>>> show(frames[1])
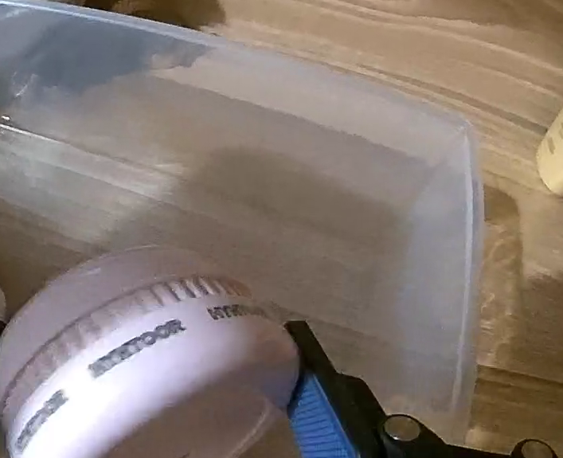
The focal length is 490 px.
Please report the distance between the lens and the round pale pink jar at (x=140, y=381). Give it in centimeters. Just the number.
6.8
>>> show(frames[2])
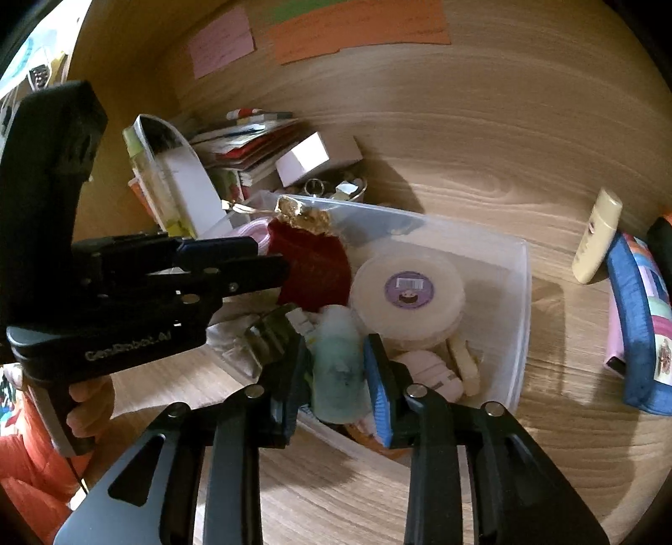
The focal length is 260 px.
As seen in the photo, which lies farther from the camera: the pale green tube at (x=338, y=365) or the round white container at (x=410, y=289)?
round white container
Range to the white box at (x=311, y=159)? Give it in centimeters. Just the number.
24.2
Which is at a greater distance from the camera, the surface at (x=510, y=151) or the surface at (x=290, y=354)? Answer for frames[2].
surface at (x=510, y=151)
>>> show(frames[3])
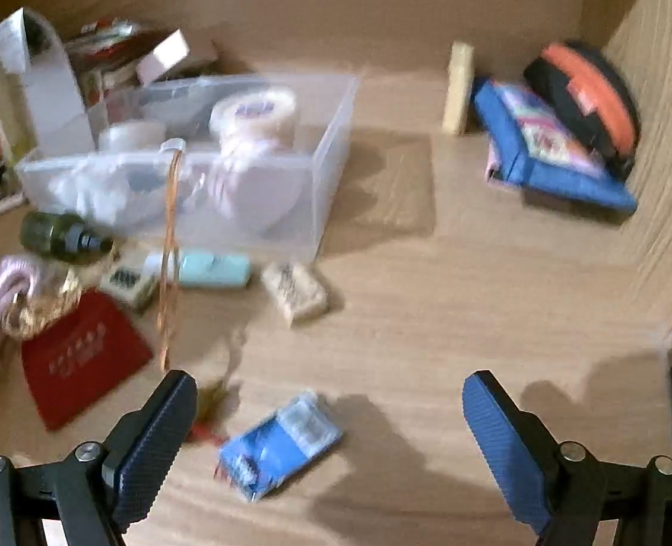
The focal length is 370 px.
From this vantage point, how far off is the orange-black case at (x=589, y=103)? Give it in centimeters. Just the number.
21.2
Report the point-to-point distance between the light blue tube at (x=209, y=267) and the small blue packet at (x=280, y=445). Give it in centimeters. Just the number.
11.5
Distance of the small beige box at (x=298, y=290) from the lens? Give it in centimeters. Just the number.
19.8
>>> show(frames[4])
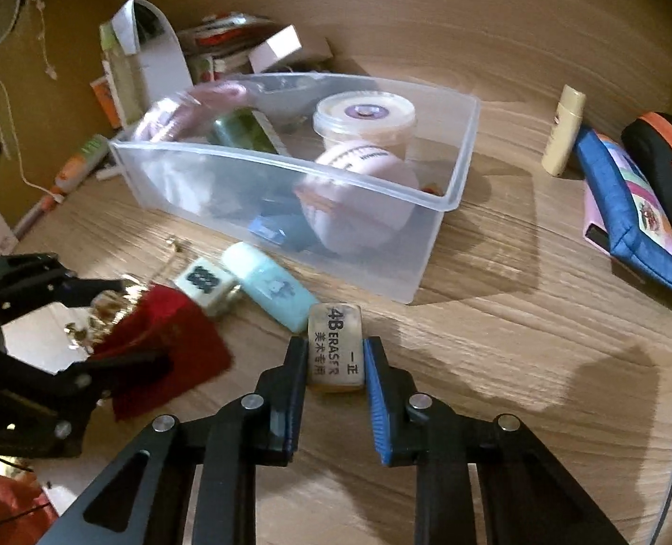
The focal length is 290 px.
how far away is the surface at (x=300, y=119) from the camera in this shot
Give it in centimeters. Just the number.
27.4
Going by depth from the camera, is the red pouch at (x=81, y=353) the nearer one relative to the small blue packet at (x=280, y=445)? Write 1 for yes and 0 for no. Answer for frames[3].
0
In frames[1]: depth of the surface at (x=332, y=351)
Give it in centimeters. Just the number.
17.6
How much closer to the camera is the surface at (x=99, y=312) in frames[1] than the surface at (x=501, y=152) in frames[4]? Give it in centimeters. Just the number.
19.1
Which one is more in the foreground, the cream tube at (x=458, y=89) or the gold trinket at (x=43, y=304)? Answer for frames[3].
gold trinket
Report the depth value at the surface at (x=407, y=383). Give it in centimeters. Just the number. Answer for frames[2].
8.4
